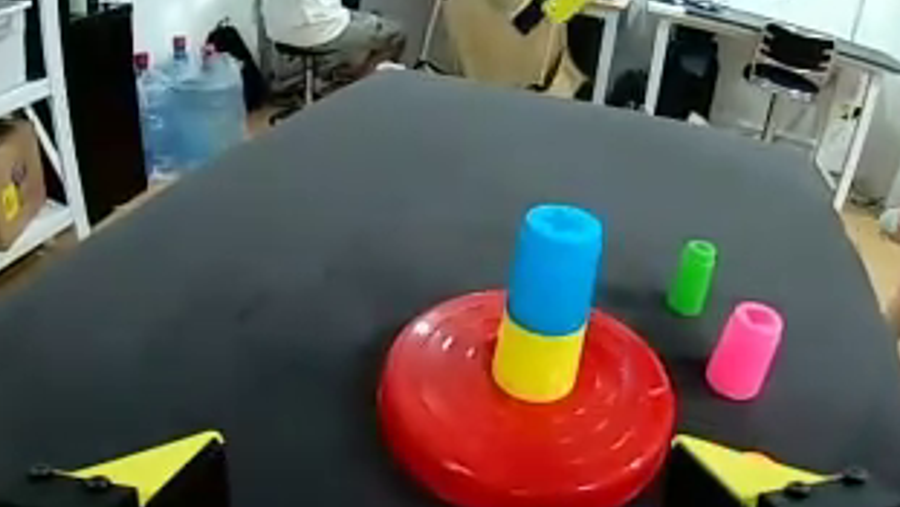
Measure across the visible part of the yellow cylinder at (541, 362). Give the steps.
Actual span ≈ 4.3 cm
Edges: (496, 356), (576, 368)
Span in pixels = √((576 − 496)² + (368 − 356)²) = 81 px
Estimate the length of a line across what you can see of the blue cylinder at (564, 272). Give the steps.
Actual span ≈ 4.1 cm
Edges: (513, 262), (595, 278)
Span in pixels = √((595 − 513)² + (278 − 262)²) = 84 px
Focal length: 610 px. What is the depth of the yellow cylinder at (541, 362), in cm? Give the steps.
Distance from the camera = focal length × actual span / span in pixels = 610 × 4.3 / 81 = 32.4 cm
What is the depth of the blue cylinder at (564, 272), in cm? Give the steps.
Distance from the camera = focal length × actual span / span in pixels = 610 × 4.1 / 84 = 29.8 cm
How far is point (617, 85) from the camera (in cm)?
237.9
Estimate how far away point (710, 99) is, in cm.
241.7
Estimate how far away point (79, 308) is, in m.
0.377
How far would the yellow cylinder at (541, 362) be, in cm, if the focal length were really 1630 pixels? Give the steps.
Distance from the camera = focal length × actual span / span in pixels = 1630 × 4.3 / 81 = 86.5 cm
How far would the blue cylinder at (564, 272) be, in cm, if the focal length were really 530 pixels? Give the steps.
Distance from the camera = focal length × actual span / span in pixels = 530 × 4.1 / 84 = 25.9 cm
